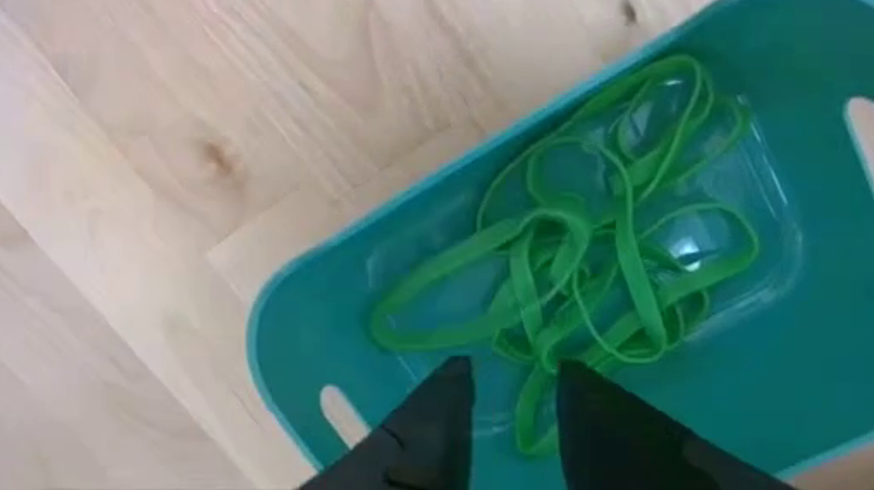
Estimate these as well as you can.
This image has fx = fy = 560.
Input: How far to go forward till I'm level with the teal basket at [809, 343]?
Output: Roughly 1.7 in ahead of the tips.
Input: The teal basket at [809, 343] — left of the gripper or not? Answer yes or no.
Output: no
